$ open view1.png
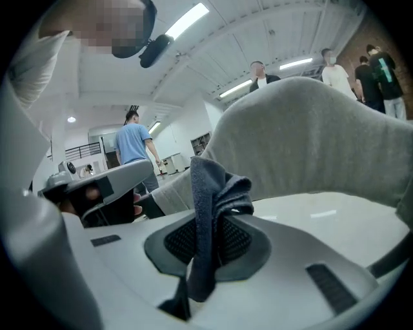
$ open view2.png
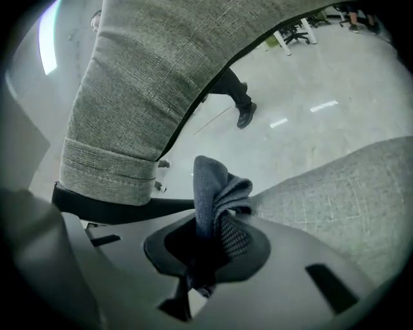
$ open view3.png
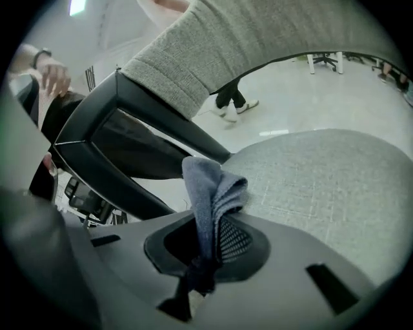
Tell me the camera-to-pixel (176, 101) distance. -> 0.11 meters
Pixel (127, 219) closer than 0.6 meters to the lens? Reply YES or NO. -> NO
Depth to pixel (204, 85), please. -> 0.12 meters
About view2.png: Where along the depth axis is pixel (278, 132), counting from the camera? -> 0.58 meters
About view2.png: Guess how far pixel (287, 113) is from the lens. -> 0.56 meters
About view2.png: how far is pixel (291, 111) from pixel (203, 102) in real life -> 2.46 meters
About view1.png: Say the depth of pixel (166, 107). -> 3.27 meters
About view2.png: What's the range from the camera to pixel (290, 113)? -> 0.54 meters
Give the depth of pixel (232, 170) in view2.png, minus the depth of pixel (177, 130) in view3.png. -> 0.63 meters
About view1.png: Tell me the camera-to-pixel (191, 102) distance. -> 3.15 meters
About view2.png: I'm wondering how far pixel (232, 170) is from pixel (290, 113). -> 0.62 meters
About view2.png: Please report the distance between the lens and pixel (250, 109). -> 0.84 meters
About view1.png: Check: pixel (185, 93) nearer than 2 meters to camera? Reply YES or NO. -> NO
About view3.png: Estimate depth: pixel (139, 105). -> 0.09 meters
